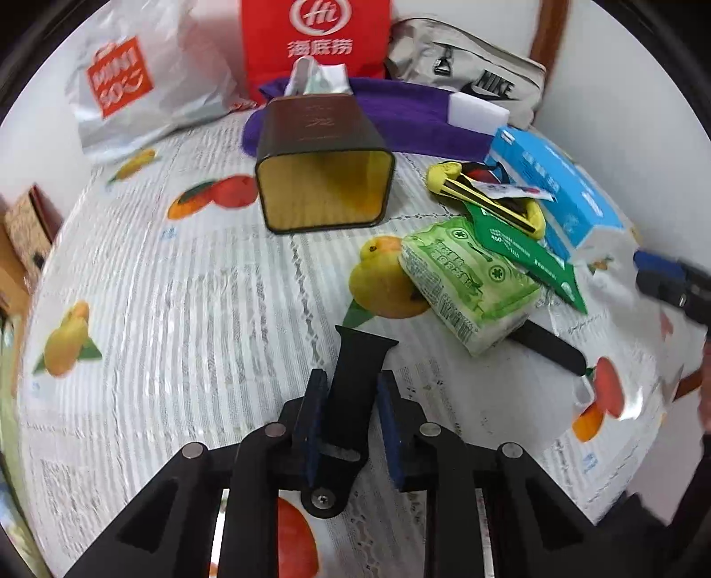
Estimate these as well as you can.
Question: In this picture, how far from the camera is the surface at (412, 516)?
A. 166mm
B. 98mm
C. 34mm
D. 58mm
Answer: B

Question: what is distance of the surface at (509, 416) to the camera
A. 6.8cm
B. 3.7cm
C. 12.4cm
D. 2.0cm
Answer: C

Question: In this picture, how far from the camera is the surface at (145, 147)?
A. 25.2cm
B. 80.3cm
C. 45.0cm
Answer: A

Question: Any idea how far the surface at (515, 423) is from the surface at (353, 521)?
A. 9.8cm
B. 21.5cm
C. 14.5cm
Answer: A

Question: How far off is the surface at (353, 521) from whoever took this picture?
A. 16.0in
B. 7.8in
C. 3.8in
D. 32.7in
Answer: C

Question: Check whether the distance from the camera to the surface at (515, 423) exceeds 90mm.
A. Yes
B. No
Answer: A

